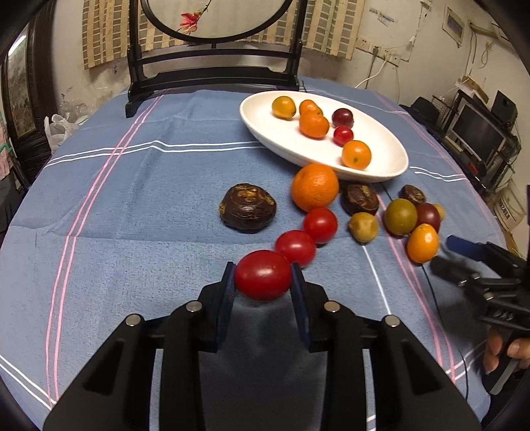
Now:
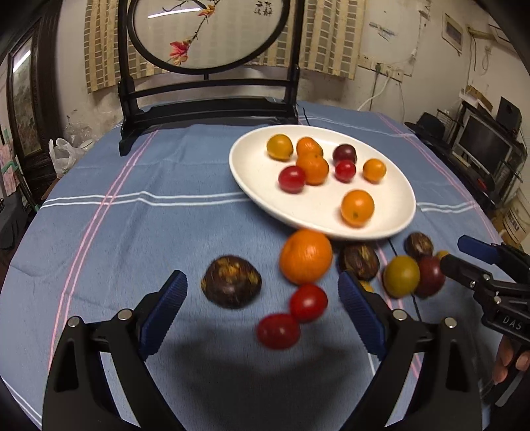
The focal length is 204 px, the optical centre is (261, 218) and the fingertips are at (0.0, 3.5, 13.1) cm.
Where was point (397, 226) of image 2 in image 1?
[392, 172]
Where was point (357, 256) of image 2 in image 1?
[359, 191]
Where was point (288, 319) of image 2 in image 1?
[304, 235]
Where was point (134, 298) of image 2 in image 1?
[149, 227]
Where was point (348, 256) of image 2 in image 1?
[351, 191]
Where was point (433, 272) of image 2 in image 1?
[429, 216]
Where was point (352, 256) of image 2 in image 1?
[355, 191]
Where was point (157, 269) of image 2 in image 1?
[173, 201]
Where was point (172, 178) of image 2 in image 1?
[182, 130]
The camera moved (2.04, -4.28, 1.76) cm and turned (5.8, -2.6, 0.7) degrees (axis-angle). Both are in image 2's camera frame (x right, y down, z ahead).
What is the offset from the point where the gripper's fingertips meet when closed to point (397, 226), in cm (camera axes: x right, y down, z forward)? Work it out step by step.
Match in image 1: (392, 172)
Lens distortion: too large to triangulate
Estimated depth: about 17.8 cm
Right of the camera: about 14.0 cm
Down from the camera: about 0.8 cm
From the fingertips = (right, down, depth) - fingertips = (14.0, 0.8, 17.8) - (0.0, 3.5, 13.1) = (14.0, -2.7, 4.7) cm
Between the fingers? no
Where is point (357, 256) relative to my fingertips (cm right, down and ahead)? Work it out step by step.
Match in image 1: (359, 191)
Lens distortion: too large to triangulate
Estimated depth: about 16.4 cm
Right of the camera: about 8.4 cm
Down from the camera: about 3.3 cm
From the fingertips = (right, down, depth) - fingertips = (8.4, 3.3, 16.4) - (0.0, 3.5, 13.1) = (8.4, -0.2, 3.3) cm
Between the fingers? no
